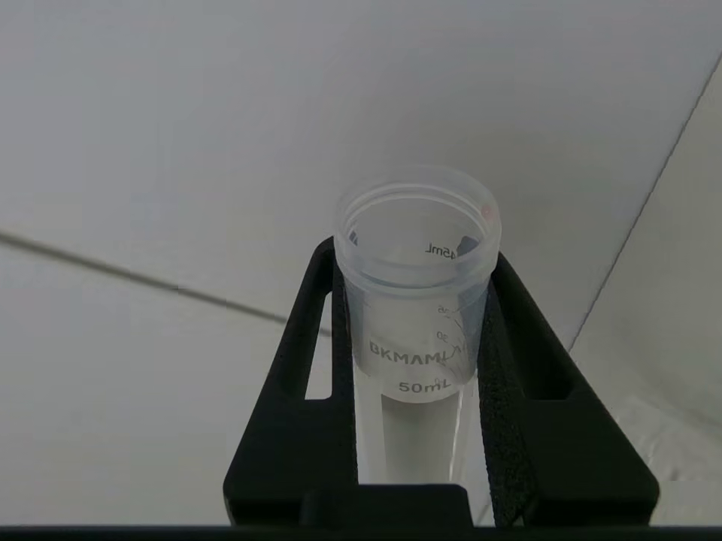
Depth to pixel x=142, y=494, please. Answer in inches. Format: JSON

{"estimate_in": 13.7}

Which of pixel x=697, y=237 or pixel x=278, y=237 is the shorter distance from the camera? Format: JSON

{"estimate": "pixel x=278, y=237"}

What's the depth of pixel x=718, y=322 in this frame in inches? Format: JSON

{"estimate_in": 13.2}

Estimate the real-world distance between pixel x=266, y=109 and pixel x=142, y=494. Answer in inches. Format: JSON

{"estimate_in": 11.1}

how far away is pixel x=13, y=444 from the camera in this shot
Answer in inches. Format: JSON

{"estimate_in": 12.3}

What's the distance from my viewpoint to pixel x=266, y=109 in inches? Format: JSON

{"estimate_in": 11.0}

